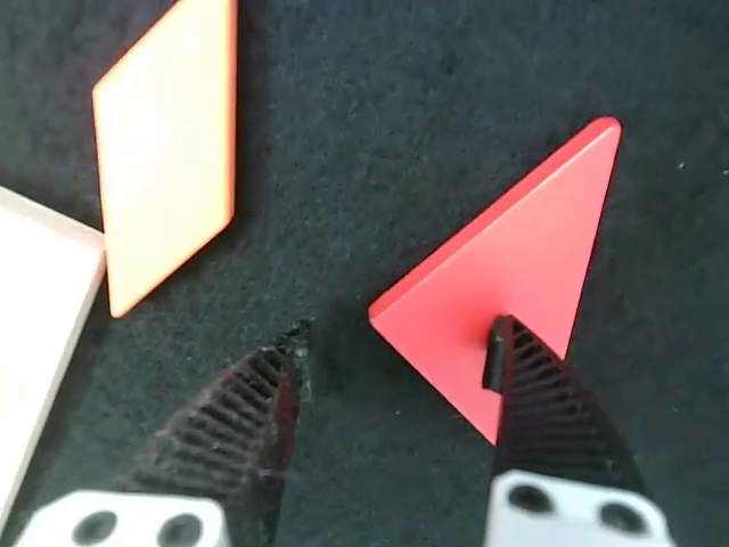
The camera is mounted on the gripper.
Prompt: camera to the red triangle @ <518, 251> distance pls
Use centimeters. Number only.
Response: 11.8

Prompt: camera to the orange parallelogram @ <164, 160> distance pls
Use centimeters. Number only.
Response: 10.3

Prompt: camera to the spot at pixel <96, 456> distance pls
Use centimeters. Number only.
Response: 13.7

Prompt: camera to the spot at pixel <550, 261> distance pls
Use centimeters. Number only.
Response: 12.0

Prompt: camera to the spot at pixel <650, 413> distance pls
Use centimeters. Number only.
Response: 14.1

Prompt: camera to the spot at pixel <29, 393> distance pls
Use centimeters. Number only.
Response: 12.6

